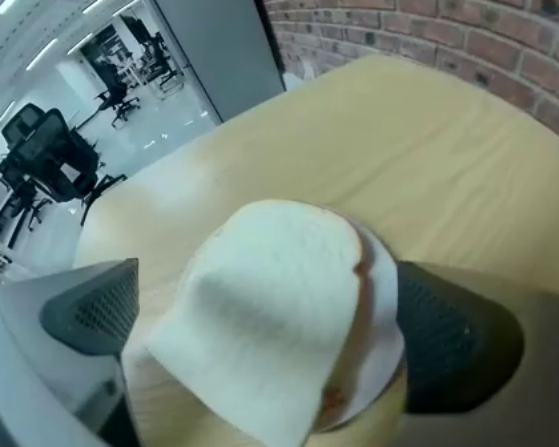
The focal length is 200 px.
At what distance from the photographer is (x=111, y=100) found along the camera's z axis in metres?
2.765

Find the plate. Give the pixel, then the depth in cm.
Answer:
[386, 327], 11.5 cm

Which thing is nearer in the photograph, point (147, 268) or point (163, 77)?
point (147, 268)

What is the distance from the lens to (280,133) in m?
0.245

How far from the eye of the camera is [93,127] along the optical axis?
2923 mm

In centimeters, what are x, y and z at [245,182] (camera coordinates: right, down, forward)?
(-3.8, -4.4, 21.7)

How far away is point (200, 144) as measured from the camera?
28.8cm

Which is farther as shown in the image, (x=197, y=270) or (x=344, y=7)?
(x=344, y=7)

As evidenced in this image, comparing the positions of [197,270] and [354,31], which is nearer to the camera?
[197,270]

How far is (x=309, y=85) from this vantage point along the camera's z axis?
0.291 metres

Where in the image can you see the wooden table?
[457,170]

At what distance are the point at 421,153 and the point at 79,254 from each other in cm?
47.9

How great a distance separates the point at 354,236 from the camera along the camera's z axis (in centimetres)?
14.3

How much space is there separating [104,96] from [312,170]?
5.085 meters

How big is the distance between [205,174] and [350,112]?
0.685 feet

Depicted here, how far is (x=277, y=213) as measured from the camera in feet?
0.555

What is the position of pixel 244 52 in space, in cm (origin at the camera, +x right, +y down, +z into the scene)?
(-19.9, -103.1, 92.4)

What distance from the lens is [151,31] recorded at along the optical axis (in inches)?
84.94

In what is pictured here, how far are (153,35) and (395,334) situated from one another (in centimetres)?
473.2
